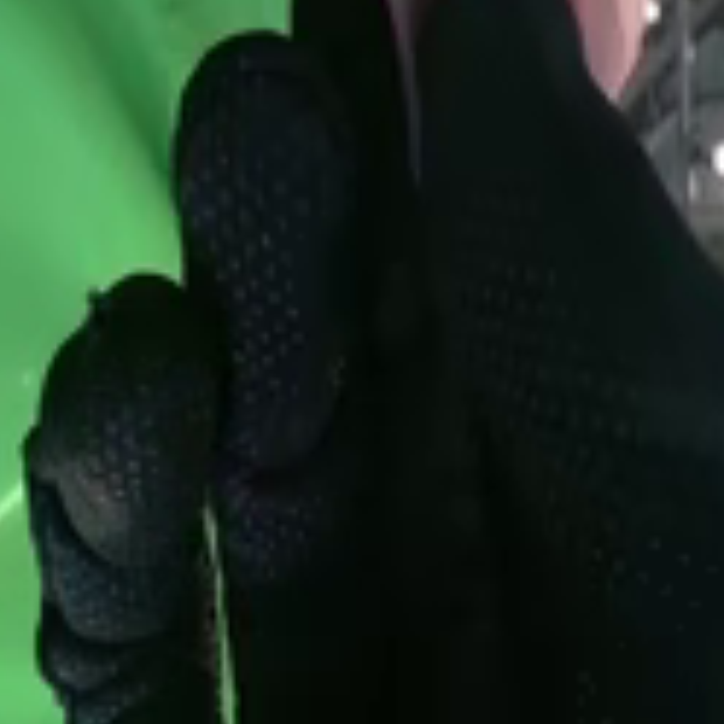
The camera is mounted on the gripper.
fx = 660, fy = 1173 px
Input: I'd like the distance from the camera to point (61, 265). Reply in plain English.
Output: Somewhere near 110.9 cm.
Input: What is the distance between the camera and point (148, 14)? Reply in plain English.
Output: 120.2 cm, roughly.
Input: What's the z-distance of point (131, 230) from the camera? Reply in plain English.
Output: It's about 118.8 cm away.
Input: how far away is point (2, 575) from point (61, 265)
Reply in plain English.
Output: roughly 30.2 cm
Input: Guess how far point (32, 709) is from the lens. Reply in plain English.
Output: 110.1 cm.
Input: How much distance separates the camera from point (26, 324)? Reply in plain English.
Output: About 107.6 cm from the camera.
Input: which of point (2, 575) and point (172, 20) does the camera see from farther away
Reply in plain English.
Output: Point (172, 20) sits farther back.
